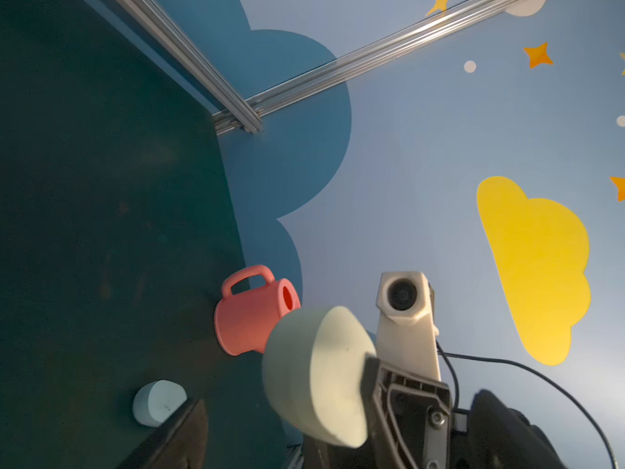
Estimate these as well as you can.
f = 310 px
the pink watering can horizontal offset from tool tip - 12.5 centimetres left.
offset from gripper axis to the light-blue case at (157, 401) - 18.4 centimetres left, 20.9 centimetres down.
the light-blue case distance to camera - 32.2 centimetres.
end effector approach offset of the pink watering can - 29.9 centimetres.
